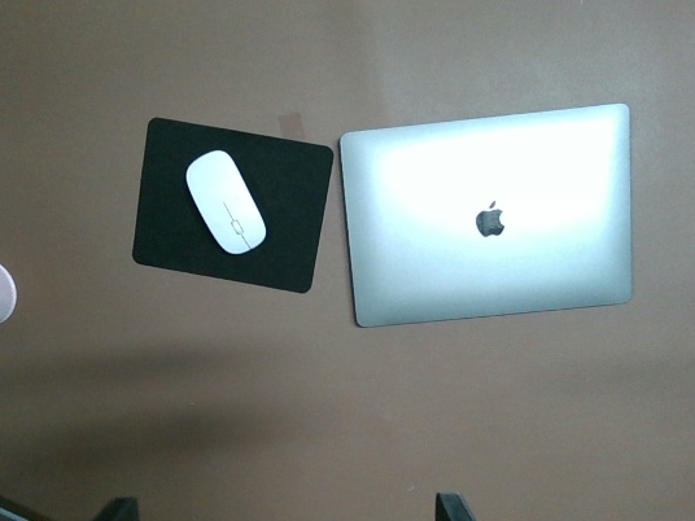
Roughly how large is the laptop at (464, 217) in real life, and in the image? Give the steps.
True size ~ 30.0 cm
Opposite edges: (348, 229), (630, 202)
Apparent size = sqrt((630 - 348)**2 + (229 - 202)**2) = 283 px
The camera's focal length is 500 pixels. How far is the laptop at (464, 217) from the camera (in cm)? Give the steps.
Distance = focal length * true size / apparent size = 500 * 30.0 / 283 = 53.0 cm
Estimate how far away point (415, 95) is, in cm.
52.9
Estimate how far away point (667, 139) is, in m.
0.524
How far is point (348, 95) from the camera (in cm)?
53.2
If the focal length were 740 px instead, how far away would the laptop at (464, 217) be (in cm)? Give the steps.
Distance = focal length * true size / apparent size = 740 * 30.0 / 283 = 78.4 cm
